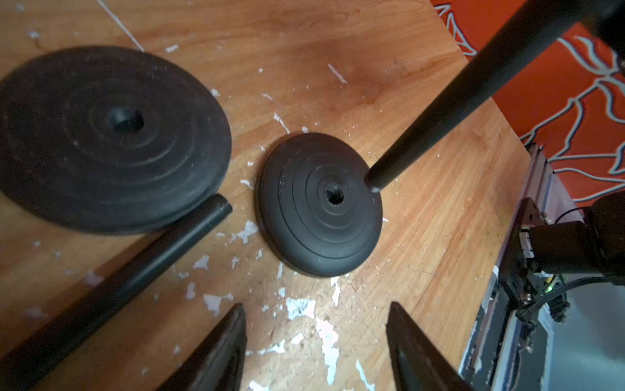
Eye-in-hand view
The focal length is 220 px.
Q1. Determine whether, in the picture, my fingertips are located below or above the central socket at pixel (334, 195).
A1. Below.

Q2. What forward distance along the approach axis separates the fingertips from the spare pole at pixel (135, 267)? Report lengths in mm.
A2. About 20 mm.

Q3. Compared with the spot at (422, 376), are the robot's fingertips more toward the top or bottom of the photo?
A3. Top.

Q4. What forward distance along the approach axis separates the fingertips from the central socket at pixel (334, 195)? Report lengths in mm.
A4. About 102 mm.

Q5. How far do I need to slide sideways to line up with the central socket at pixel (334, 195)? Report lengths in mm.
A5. 16 mm right.

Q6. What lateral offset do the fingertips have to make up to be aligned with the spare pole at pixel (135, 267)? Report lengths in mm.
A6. 92 mm left.

